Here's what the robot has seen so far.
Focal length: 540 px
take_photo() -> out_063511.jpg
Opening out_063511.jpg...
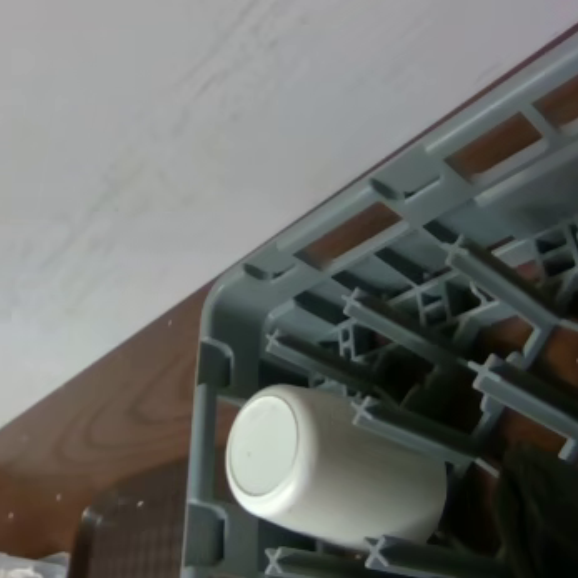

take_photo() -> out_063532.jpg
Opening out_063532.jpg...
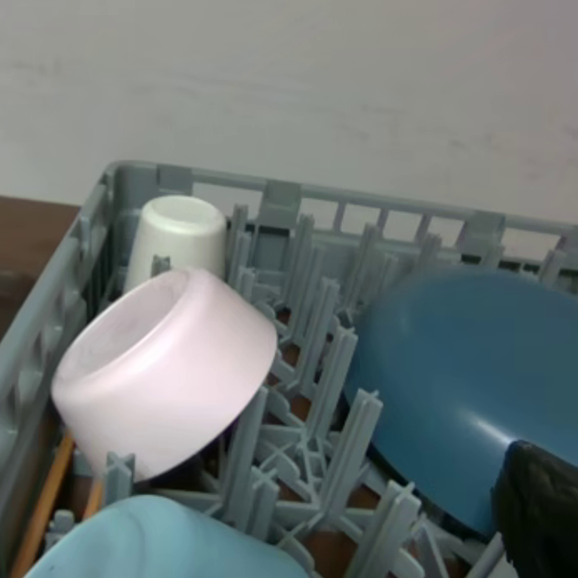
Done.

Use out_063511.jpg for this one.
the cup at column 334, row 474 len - 10.3 cm
